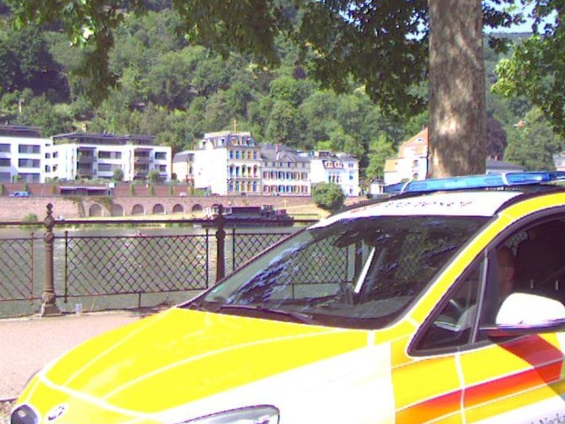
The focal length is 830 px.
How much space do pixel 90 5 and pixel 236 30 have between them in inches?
268

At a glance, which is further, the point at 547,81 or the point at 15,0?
the point at 547,81

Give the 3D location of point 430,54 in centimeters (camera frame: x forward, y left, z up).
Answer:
(923, -156, 163)

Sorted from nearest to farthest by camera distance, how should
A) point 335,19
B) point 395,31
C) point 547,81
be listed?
point 395,31 → point 335,19 → point 547,81

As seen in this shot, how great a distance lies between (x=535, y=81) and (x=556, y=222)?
20854mm

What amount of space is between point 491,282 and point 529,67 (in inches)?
789

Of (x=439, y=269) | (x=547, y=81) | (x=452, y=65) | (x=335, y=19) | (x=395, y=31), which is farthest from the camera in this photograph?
(x=547, y=81)

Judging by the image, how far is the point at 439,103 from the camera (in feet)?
30.1

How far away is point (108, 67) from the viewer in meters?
9.77

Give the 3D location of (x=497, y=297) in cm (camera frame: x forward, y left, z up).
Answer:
(351, -84, -32)

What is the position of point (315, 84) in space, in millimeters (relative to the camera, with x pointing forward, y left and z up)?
(18380, -671, 2676)

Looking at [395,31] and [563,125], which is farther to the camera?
[563,125]

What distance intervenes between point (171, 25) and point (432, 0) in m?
2.83

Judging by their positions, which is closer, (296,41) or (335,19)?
(335,19)

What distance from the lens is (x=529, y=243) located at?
12.8ft

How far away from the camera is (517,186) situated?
5021mm

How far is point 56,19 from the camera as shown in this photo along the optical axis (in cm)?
870

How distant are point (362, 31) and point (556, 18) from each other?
889cm

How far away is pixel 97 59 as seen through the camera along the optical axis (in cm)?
994

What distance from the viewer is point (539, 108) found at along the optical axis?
23.9 m

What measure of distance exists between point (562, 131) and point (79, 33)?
59.9 feet

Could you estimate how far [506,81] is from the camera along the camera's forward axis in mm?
23145

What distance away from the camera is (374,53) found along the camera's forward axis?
60.0ft
